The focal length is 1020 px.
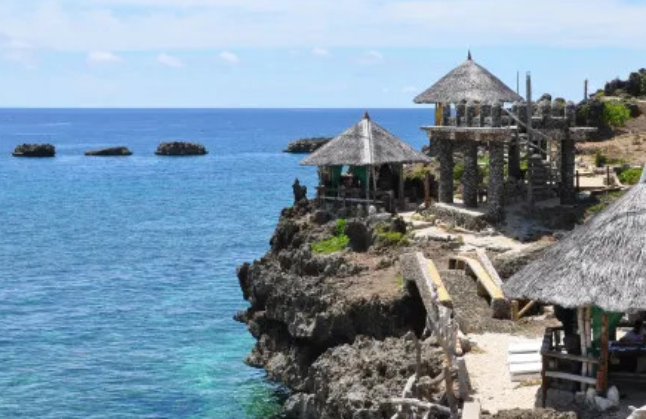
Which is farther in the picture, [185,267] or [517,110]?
[185,267]

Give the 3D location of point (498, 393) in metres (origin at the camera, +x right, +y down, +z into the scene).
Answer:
(3.48, 3.64, 20.19)

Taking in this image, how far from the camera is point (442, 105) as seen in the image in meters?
42.7

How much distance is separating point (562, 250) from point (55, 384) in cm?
2135

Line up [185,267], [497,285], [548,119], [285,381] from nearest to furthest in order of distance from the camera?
1. [497,285]
2. [285,381]
3. [548,119]
4. [185,267]

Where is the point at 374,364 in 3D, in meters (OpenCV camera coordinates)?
(1.29, 3.92, 25.81)

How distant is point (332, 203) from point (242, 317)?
6211 millimetres

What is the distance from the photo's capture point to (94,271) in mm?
56342

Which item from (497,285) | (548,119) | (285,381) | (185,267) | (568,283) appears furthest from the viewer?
(185,267)

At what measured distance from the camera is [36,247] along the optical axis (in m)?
65.0

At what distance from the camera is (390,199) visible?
137 feet

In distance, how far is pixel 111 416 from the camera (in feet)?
105

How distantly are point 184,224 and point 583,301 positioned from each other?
2357 inches

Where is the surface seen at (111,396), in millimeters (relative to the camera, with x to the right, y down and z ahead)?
(-6876, 6087, 34002)

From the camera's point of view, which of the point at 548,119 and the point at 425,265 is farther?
the point at 548,119

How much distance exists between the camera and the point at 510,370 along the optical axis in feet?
67.8

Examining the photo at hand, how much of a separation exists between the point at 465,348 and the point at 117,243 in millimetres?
46820

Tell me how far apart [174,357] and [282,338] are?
15.3ft

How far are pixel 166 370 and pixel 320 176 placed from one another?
12.2 m

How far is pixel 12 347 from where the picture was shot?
40187 mm

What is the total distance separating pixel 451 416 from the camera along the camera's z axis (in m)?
18.5

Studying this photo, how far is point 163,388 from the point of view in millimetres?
34817
